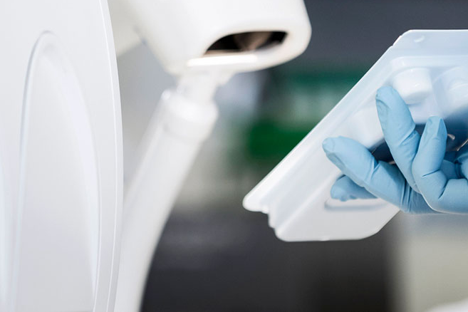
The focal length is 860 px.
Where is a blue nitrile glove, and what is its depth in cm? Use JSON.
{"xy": [463, 169], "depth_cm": 57.6}
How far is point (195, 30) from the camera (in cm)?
55.9
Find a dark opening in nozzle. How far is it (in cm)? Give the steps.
Pixel: (246, 42)
Edge pixels: (206, 49), (287, 35)
Span in the image = √((287 − 206)² + (49 − 35)²) = 82 px
Actual span ≈ 5.9 cm
Depth = focal length × actual span / span in the image = 860 × 5.9 / 82 = 61.9 cm
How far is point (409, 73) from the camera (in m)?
0.512
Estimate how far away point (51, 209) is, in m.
0.480
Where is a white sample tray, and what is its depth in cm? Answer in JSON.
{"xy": [425, 91], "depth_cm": 51.8}
